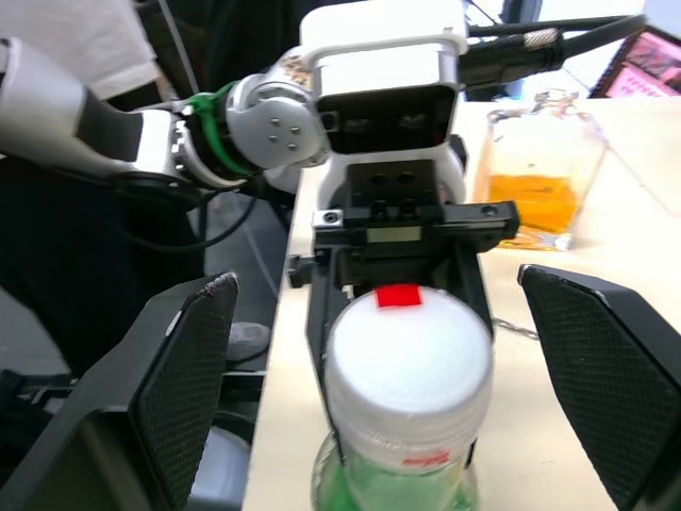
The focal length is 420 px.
What's the camera's distance to the point at (512, 75)? I need it in cm. Don't use digits. -> fifteen centimetres
Camera-to-point at (345, 445) range? I need it in cm. Don't use digits. -> ten centimetres
What depth would a depth sensor at the camera report for the point at (365, 444)? I need it in cm. Don't use digits. -> nine centimetres
The point at (160, 187) — depth? I need it in cm. Don't use digits. -> twenty-eight centimetres
Depth reading at the point at (501, 124)? I need it in cm. Don't use digits. -> thirty-four centimetres
